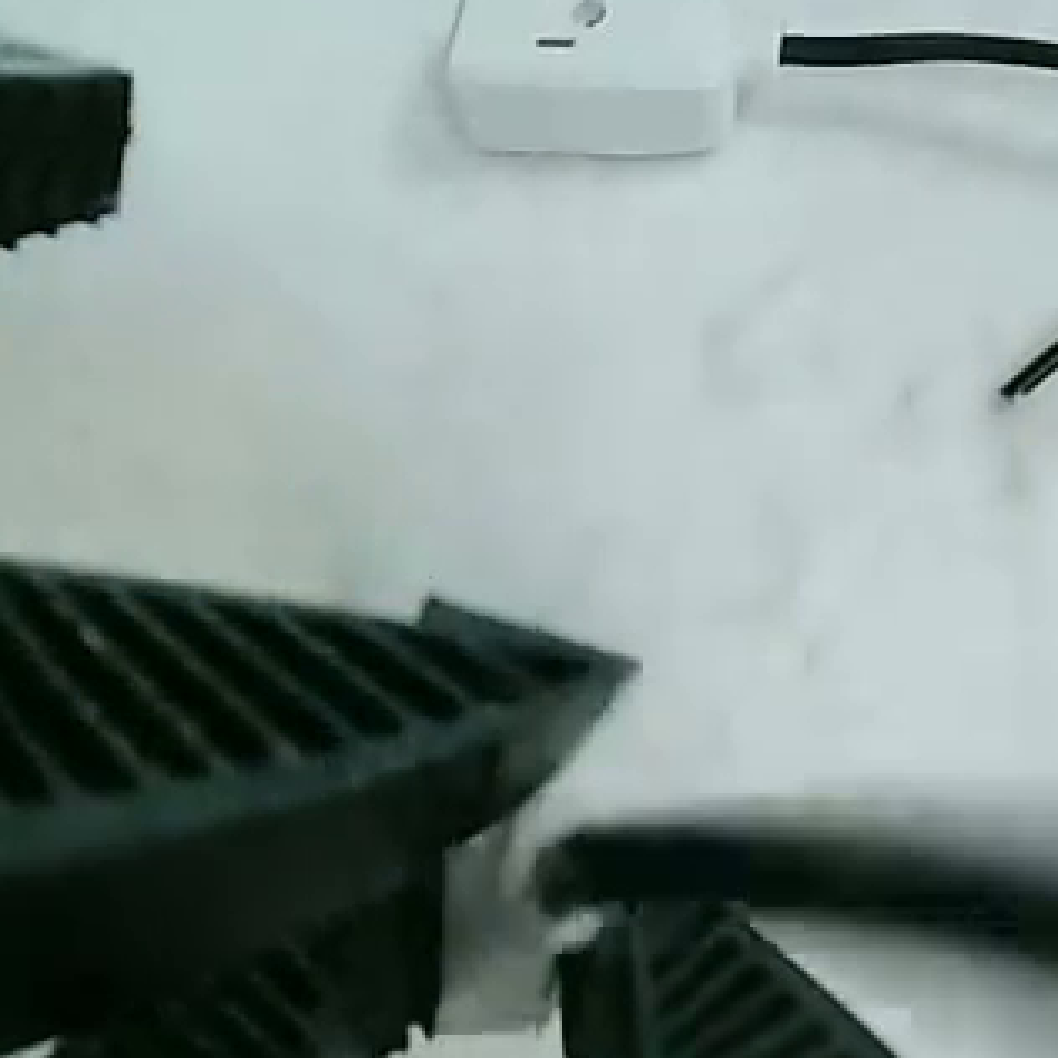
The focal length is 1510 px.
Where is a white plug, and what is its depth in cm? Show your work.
Pixel: (570, 65)
Endpoints: (446, 56), (738, 67)
Size in pixels = √((738 − 446)² + (67 − 56)²) = 292 px
Actual size ≈ 5.2 cm
Distance from the camera = focal length × actual size ÷ size in pixels = 1510 × 5.2 ÷ 292 = 26.9 cm
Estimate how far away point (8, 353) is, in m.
0.290
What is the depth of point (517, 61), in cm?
26.3
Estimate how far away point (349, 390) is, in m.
0.268
